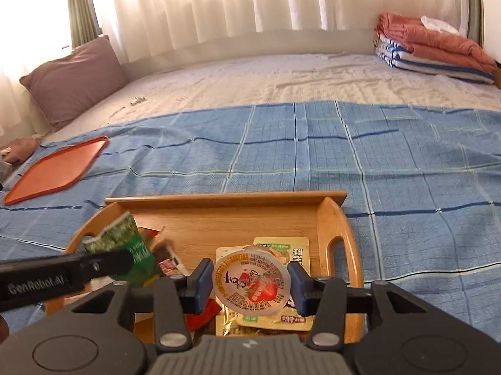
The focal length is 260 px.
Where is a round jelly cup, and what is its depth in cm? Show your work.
Pixel: (252, 284)
Edge pixels: (251, 316), (252, 245)
Size in pixels = sqrt((252 - 251)^2 + (316 - 245)^2) = 71 px
Actual size ≈ 3.7 cm
Depth = focal length * actual size / size in pixels = 260 * 3.7 / 71 = 13.5 cm
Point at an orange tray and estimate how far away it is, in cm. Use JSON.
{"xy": [57, 170], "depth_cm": 60.0}
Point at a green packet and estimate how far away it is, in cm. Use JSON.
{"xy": [124, 242], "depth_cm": 19.8}
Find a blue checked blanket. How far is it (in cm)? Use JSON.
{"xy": [394, 175], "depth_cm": 37.2}
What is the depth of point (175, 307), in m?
0.07
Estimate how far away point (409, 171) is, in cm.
37.1
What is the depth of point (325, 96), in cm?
69.5
